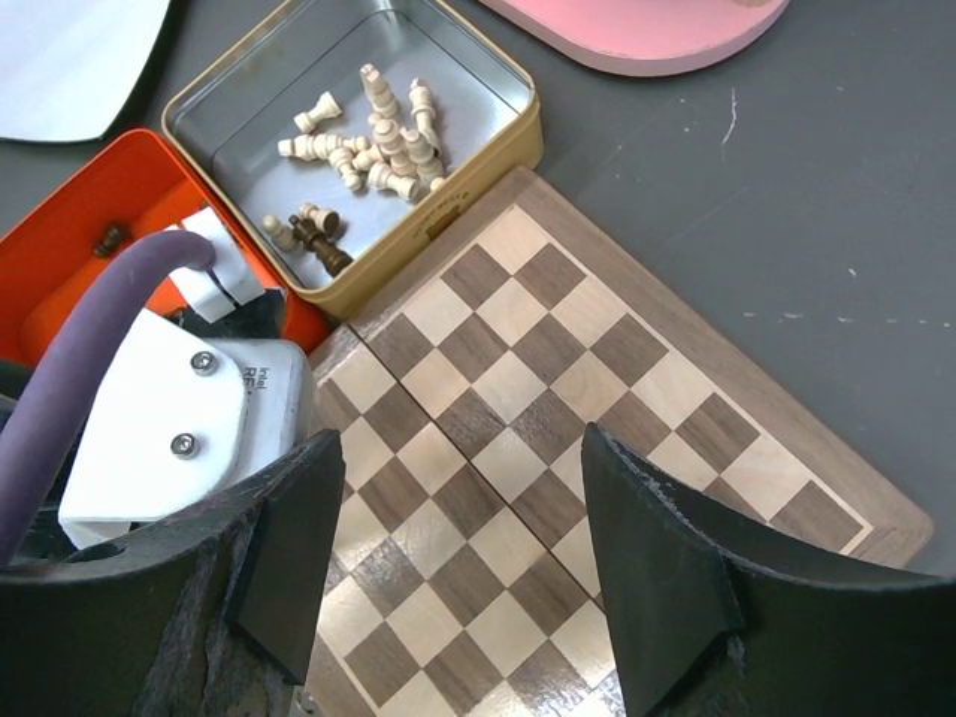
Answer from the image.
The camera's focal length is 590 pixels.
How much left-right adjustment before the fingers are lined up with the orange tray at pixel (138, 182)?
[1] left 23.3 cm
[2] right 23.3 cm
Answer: [1]
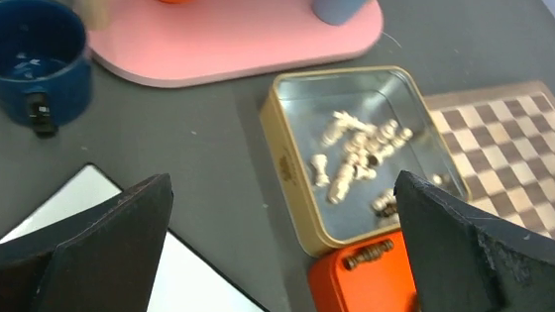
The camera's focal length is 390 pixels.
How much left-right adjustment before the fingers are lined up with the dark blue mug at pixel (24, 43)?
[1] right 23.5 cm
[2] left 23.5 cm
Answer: [2]
